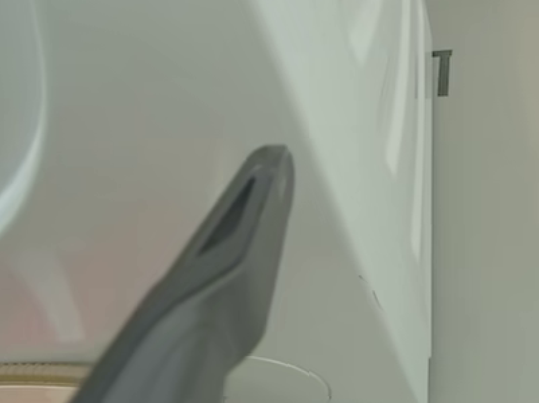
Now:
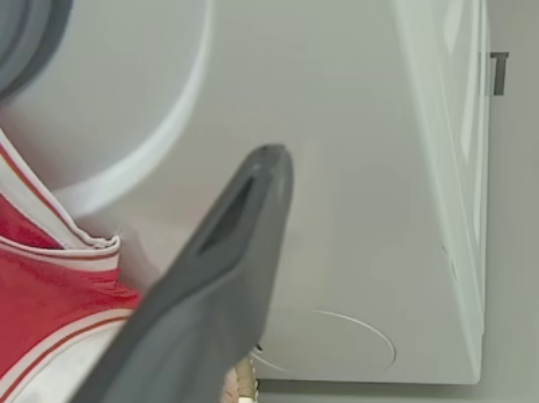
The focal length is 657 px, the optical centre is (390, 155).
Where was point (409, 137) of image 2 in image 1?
[300, 162]
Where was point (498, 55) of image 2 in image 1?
[440, 54]
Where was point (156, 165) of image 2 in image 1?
[19, 211]
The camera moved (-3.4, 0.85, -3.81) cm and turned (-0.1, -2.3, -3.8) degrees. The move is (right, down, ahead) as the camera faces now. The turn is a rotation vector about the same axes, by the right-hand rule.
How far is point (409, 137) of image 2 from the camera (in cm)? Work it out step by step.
In image 1: (300, 162)
Lens distortion: small
With the camera's turn undone = (300, 162) rotated by (0.1, 2.3, 3.8) degrees = (326, 156)
Disparity in x = 326 - 409 = -83 px
Pixels from centre = 326 - 390 = -64 px
Depth = (focal length · move right - pixels from centre · move ahead) / disparity = (657 · (-3.4) - (-64) · (-3.81)) / (-83) = (-2233.8 - 243.84) / (-83) = -2477.64 / (-83) = 29.9 cm
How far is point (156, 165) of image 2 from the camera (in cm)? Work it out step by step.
In image 1: (19, 211)
Lens distortion: small
With the camera's turn undone = (19, 211) rotated by (0.1, 2.3, 3.8) degrees = (50, 185)
Disparity in x = 50 - 156 = -106 px
Pixels from centre = 50 - 390 = -340 px
Depth = (focal length · move right - pixels from centre · move ahead) / disparity = (657 · (-3.4) - (-340) · (-3.81)) / (-106) = (-2233.8 - 1295.4) / (-106) = -3529.2 / (-106) = 33.3 cm
